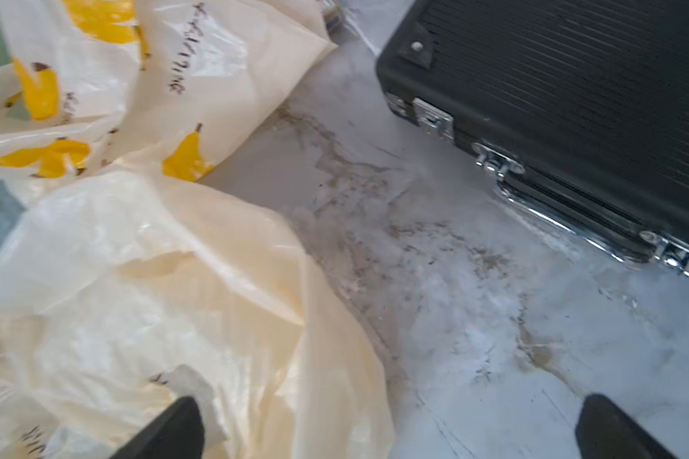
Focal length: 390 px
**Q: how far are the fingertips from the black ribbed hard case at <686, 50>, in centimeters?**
Around 22.8cm, I'd say.

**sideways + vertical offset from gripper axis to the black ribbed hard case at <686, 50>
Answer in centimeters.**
You'd move 15.5cm to the right and 6.1cm up.

